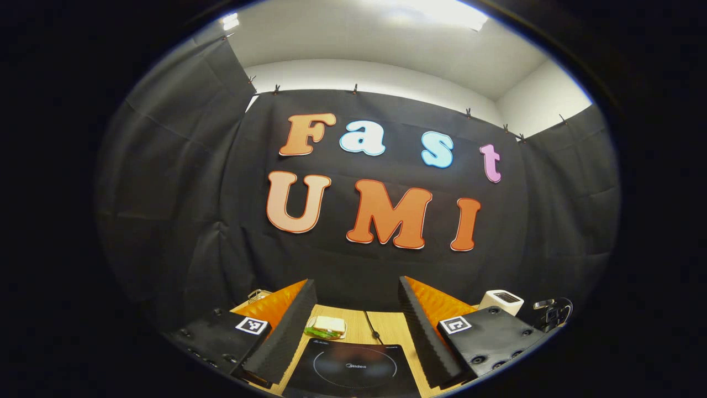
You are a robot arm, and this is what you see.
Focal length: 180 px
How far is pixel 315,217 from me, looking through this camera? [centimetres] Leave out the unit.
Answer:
77.5
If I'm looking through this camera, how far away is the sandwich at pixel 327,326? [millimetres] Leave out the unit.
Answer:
450
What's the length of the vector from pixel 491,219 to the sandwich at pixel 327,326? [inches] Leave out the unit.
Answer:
35.7
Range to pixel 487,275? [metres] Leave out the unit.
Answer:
0.611
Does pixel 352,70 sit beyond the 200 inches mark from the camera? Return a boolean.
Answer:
False
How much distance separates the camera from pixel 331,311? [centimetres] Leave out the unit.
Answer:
62.2
